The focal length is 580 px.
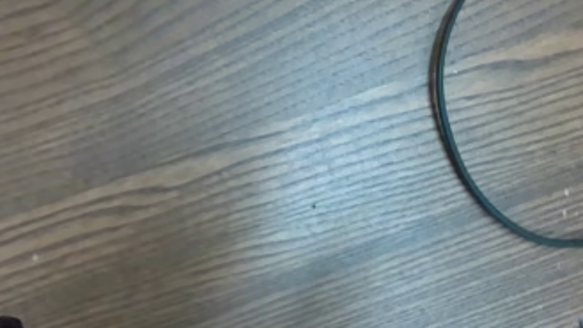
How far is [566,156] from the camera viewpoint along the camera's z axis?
302 millimetres

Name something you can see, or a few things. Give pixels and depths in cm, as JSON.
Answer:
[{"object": "table", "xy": [68, 80], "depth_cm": 29.3}]

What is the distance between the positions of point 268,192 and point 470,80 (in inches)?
4.83

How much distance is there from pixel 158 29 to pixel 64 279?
132mm

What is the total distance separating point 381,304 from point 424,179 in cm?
6.7

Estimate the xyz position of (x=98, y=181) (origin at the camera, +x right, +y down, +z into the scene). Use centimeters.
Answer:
(-9.5, 0.9, 29.0)

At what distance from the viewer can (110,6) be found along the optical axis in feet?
0.98

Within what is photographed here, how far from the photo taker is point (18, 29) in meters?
0.29

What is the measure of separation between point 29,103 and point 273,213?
134mm

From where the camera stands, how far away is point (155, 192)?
0.29 metres

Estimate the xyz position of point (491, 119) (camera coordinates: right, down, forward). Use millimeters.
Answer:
(107, -24, 302)

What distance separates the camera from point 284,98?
0.30m

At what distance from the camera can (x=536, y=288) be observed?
0.30m

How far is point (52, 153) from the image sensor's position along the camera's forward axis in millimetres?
290

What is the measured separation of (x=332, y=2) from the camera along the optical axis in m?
0.30
